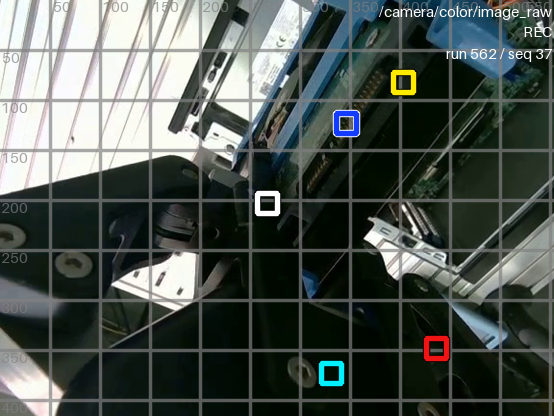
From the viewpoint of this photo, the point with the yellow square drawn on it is 10.2 cm away.
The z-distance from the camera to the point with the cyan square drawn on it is 7.0 cm.
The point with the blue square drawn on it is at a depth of 11.3 cm.
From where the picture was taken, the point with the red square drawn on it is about 10.5 cm away.
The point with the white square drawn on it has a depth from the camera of 11.7 cm.
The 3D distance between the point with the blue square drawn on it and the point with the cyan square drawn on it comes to 7.1 cm.
